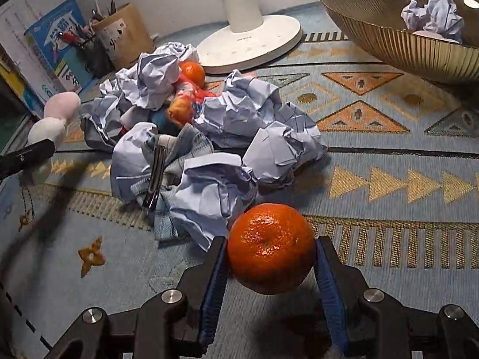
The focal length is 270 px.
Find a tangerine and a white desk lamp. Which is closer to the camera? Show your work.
Tangerine: at (271, 252), depth ≈ 10.5 cm
White desk lamp: at (254, 39), depth ≈ 33.7 cm
Compare the depths: 10.5 < 33.7
Answer: tangerine
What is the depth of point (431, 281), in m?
0.128
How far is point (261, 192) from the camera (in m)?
0.198
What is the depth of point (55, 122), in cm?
21.8
